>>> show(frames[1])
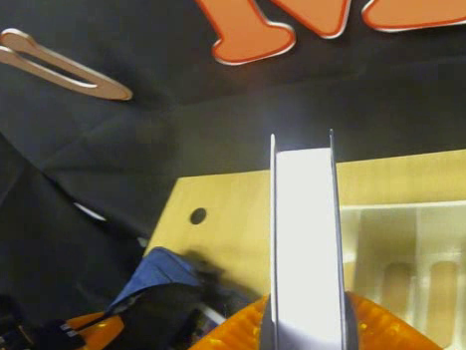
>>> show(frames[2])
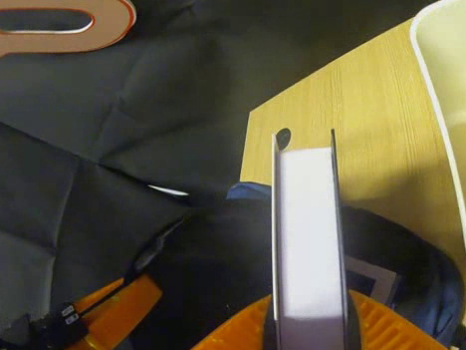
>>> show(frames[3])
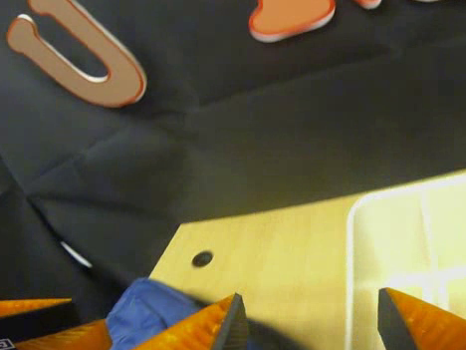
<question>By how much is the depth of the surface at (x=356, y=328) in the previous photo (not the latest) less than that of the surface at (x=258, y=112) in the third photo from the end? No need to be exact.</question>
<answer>44 cm</answer>
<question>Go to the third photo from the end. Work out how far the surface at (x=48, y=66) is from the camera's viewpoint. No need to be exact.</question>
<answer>49 cm</answer>
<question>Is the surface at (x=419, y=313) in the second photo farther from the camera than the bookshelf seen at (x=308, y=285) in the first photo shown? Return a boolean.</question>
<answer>true</answer>
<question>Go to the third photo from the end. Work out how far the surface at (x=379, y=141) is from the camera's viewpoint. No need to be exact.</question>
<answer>55 cm</answer>
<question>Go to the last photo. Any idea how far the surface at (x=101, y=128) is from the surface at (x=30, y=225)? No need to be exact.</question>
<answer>35 cm</answer>
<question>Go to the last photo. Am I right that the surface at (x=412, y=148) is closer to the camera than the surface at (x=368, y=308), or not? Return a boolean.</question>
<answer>false</answer>
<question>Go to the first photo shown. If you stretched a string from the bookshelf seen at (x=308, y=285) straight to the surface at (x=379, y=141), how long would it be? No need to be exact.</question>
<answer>51 cm</answer>
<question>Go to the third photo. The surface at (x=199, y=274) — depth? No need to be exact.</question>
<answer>61 cm</answer>
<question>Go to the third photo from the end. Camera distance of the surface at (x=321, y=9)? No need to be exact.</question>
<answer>31 cm</answer>
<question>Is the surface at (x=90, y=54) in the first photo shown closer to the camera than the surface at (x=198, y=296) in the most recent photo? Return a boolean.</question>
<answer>true</answer>
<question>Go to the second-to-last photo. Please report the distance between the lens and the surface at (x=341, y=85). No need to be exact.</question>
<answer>54 cm</answer>
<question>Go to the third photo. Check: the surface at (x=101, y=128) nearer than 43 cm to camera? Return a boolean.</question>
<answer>false</answer>
